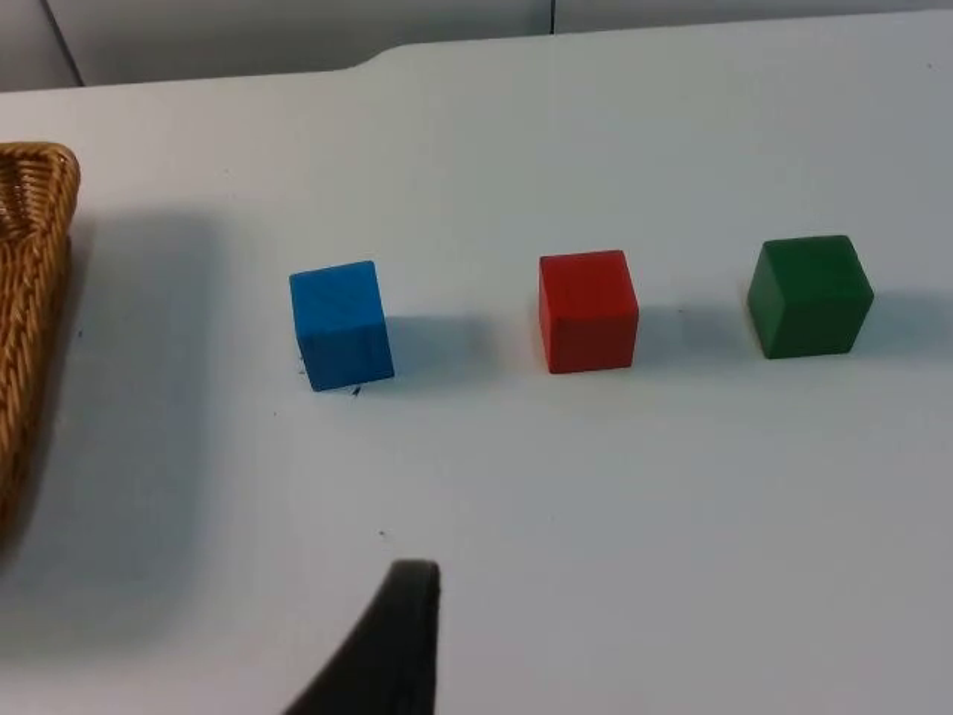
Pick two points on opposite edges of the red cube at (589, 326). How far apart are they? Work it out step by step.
Physical span ≈ 6.6 cm
Endpoints: (583, 254), (593, 369)
Span in the image = √((593 − 583)² + (369 − 254)²) = 115 px
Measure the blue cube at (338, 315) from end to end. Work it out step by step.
Physical span ≈ 6.8 cm
Endpoints: (329, 267), (351, 385)
Span in the image = √((351 − 329)² + (385 − 267)²) = 120 px
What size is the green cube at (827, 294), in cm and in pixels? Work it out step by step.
Physical span ≈ 7.3 cm
Endpoints: (746, 302), (872, 291)
Span in the image = √((872 − 746)² + (302 − 291)²) = 126 px
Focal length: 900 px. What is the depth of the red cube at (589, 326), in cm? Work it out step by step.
Depth = focal length × physical span / span in the image = 900 × 6.6 / 115 = 51.7 cm
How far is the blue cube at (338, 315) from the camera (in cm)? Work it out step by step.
Depth = focal length × physical span / span in the image = 900 × 6.8 / 120 = 51.0 cm
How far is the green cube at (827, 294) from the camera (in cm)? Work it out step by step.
Depth = focal length × physical span / span in the image = 900 × 7.3 / 126 = 52.1 cm
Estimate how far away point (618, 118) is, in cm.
66.0
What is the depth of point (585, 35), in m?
0.724
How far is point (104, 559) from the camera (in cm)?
46.1
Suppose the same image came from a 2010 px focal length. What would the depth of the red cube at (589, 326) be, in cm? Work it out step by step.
Depth = focal length × physical span / span in the image = 2010 × 6.6 / 115 = 115.4 cm
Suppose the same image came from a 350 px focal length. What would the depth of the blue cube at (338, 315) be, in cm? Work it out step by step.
Depth = focal length × physical span / span in the image = 350 × 6.8 / 120 = 19.8 cm
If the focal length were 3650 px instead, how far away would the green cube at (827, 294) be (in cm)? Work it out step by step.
Depth = focal length × physical span / span in the image = 3650 × 7.3 / 126 = 211.5 cm
